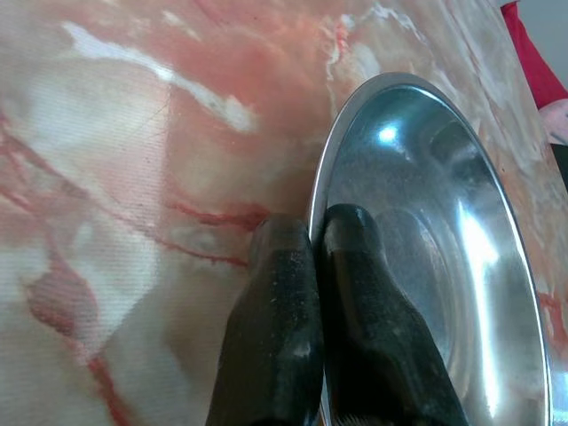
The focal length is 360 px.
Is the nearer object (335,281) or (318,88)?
(335,281)

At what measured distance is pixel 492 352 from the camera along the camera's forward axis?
20.9cm

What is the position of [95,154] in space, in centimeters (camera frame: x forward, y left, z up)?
(11.2, 6.0, 1.8)

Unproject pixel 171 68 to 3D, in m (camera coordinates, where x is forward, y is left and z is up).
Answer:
(0.140, 0.045, 0.056)

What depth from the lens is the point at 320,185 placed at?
0.10m

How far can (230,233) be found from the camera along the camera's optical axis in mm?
132

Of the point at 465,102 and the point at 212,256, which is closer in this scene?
the point at 212,256

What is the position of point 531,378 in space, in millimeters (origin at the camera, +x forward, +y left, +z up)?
(198, -135, -92)

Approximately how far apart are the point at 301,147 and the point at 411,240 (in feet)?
0.26

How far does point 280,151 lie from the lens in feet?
0.53

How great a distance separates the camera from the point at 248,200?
143 millimetres

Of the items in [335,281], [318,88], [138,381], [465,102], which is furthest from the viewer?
[465,102]

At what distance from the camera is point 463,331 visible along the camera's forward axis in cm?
21.0

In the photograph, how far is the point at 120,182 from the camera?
11.4 centimetres

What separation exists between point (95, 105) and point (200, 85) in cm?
4.3

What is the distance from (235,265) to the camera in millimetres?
130

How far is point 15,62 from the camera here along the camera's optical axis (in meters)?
0.11

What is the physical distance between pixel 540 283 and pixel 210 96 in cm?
29.4

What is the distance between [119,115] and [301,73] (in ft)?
0.33

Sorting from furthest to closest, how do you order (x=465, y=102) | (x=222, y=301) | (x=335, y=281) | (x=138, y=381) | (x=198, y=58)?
(x=465, y=102), (x=198, y=58), (x=222, y=301), (x=138, y=381), (x=335, y=281)

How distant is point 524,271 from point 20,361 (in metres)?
0.24

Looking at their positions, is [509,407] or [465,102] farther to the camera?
[465,102]

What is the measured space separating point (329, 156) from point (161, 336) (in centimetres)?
7.5
